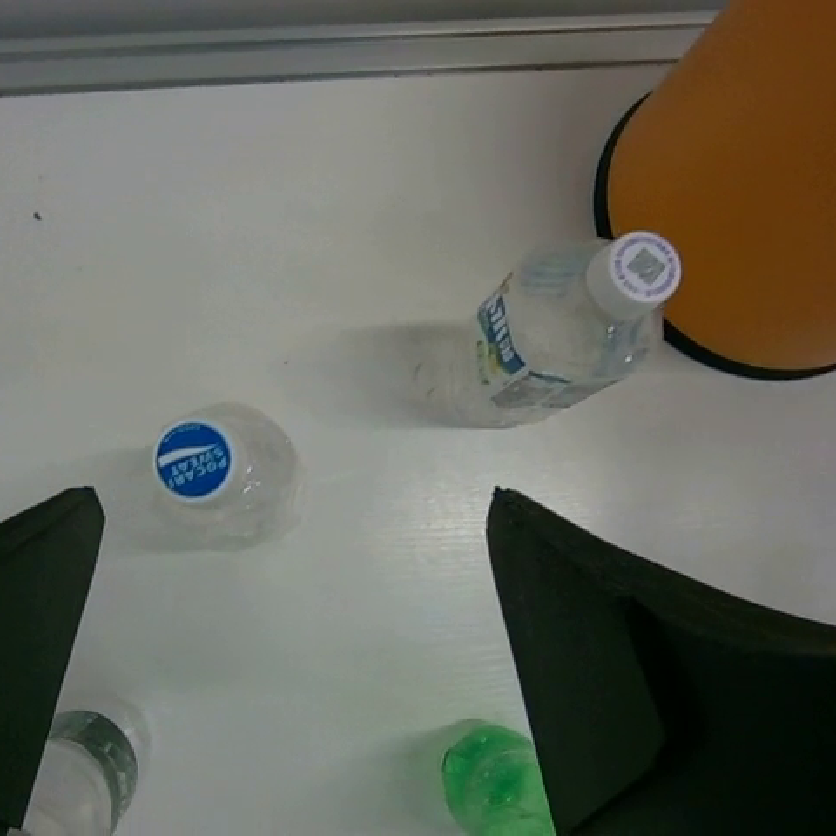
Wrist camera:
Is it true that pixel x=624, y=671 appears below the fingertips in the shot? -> Yes.
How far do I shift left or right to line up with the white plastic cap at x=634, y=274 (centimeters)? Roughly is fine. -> Right: 13 cm.
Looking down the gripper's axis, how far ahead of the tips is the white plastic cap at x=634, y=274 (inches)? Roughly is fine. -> 5 in.
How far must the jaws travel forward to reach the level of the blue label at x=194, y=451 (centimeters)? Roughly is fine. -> 5 cm.
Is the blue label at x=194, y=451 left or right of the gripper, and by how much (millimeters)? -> Left: 33 mm.
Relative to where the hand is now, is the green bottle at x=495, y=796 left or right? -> Right.
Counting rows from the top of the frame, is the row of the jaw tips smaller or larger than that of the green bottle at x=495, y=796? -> Smaller.
